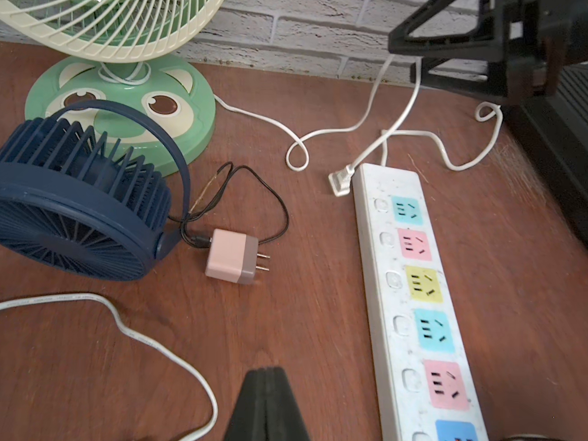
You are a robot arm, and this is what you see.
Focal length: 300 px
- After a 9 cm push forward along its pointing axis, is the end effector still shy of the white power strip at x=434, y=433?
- no
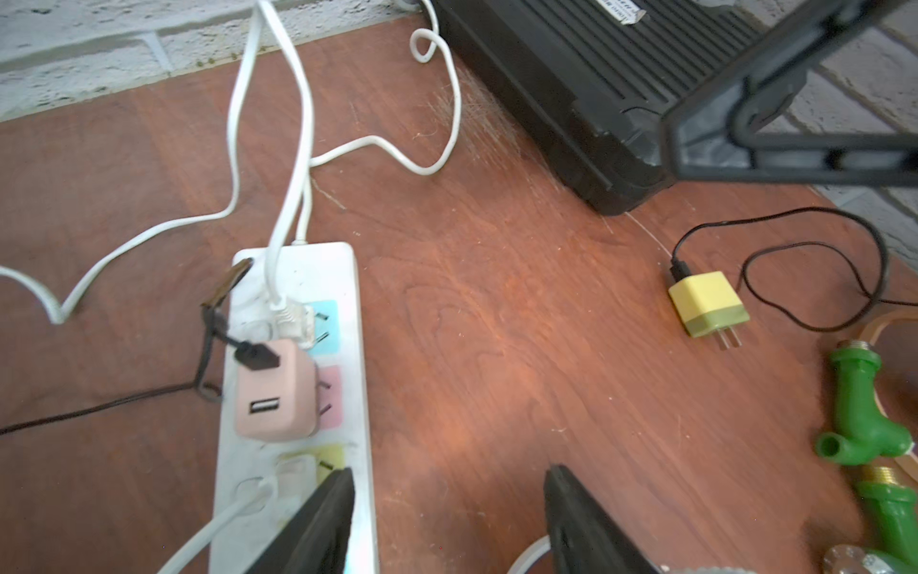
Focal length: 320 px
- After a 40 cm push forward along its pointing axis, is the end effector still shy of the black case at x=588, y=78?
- no
